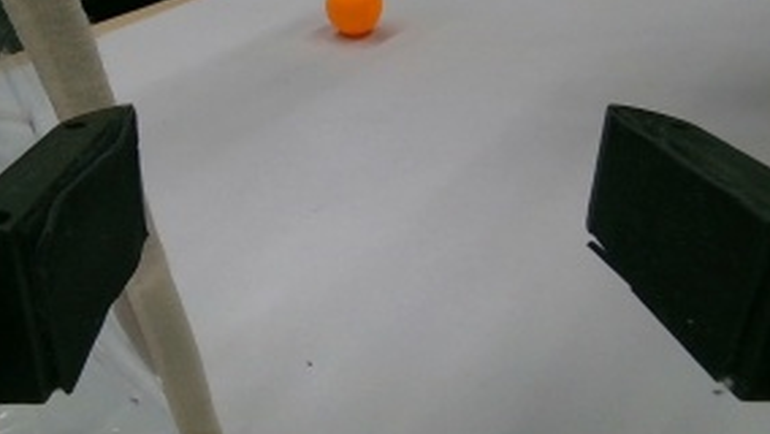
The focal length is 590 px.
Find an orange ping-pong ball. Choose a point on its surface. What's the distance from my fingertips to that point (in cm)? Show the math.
Where the fingertips would meet: at (378, 177), depth: about 11.4 cm
Orange ping-pong ball: at (353, 4), depth: about 40.4 cm
Forward = object depth - fingertip depth = 40.4 - 11.4 = 29.0 cm
Right of the fingertips: about 0.8 cm
Down from the fingertips: about -10.0 cm
Straight-line distance = sqrt(forward^2 + right^2 + down^2) = sqrt(29.0^2 + 0.8^2 + (-10.0)^2) = 30.7 cm
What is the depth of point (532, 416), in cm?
16.4
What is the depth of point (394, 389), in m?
0.175
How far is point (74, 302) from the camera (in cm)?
7.6
